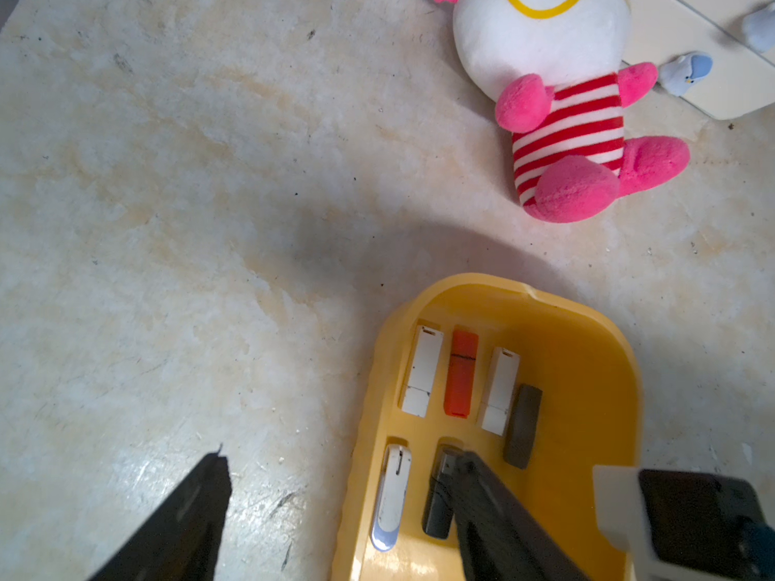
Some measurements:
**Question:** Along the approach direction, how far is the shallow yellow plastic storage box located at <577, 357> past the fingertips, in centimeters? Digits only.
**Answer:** 12.5

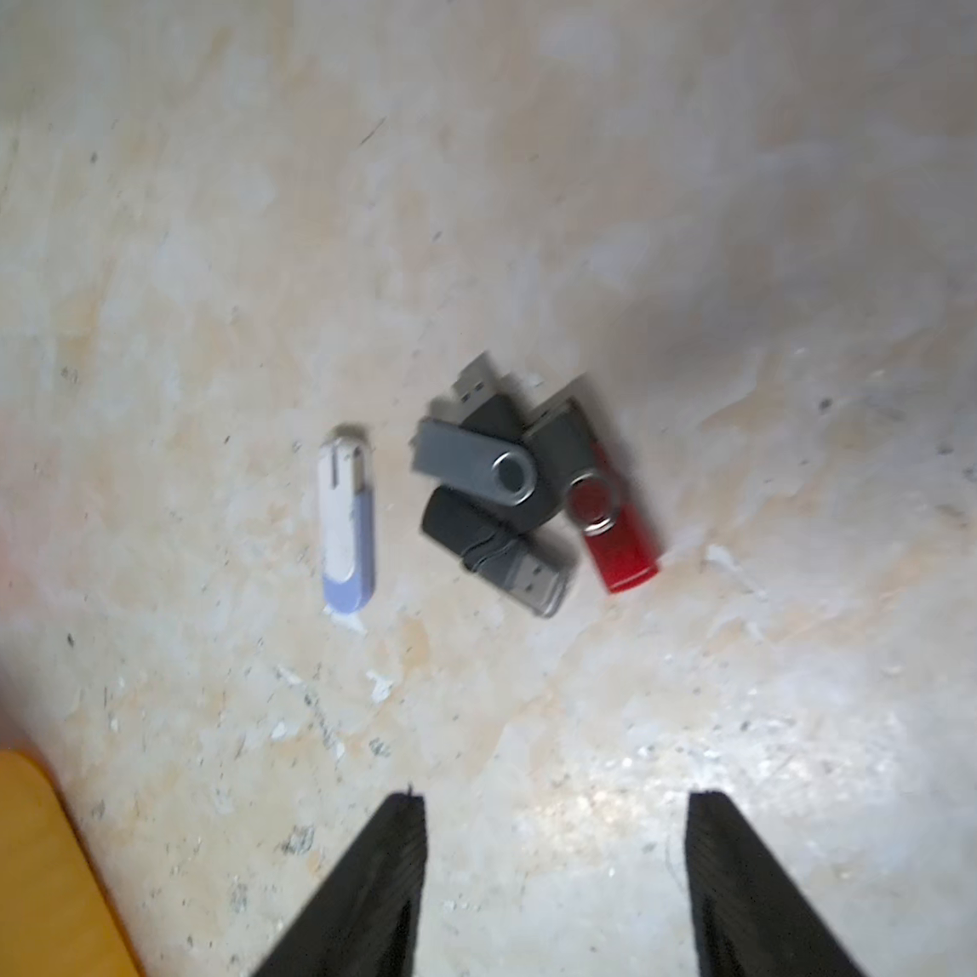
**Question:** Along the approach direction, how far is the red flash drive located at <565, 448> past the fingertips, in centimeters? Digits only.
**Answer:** 9.3

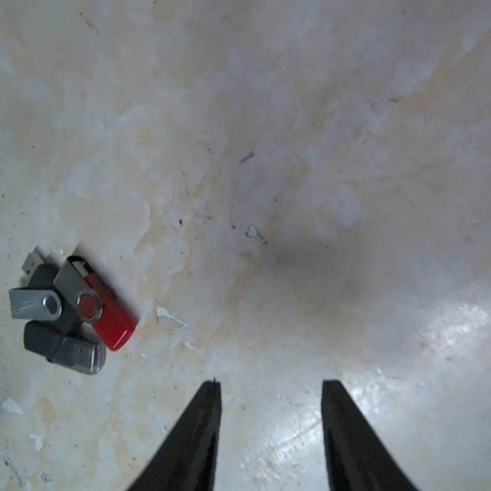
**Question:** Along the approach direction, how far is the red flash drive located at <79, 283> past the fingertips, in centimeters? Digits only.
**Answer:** 6.3

